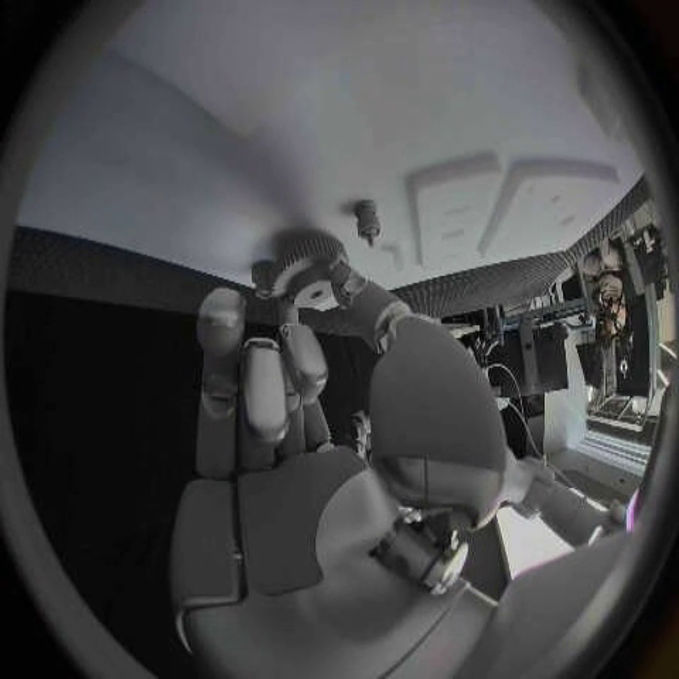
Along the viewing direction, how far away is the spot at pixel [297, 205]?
It's roughly 96 mm from the lens.
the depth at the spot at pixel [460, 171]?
70 mm.
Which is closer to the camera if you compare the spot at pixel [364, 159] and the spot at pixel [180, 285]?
The spot at pixel [364, 159], it seems.
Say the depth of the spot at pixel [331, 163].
Maybe 73 mm.
